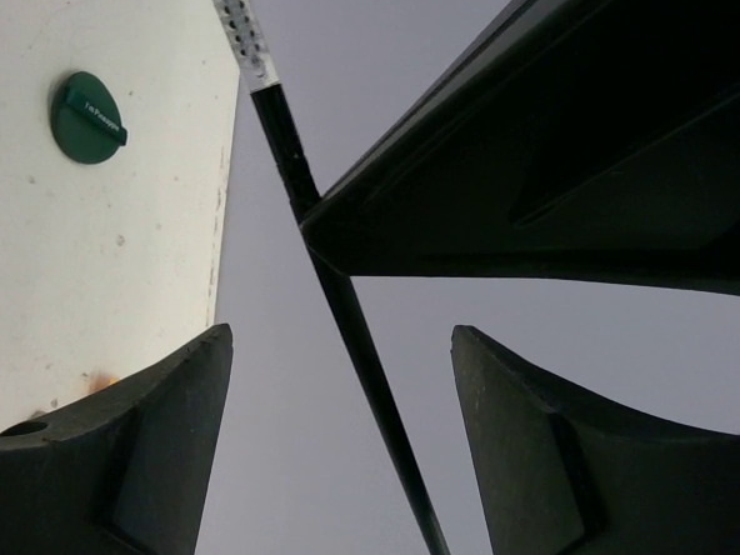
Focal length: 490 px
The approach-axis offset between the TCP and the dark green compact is 15.9 centimetres.
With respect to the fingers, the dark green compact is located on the left.
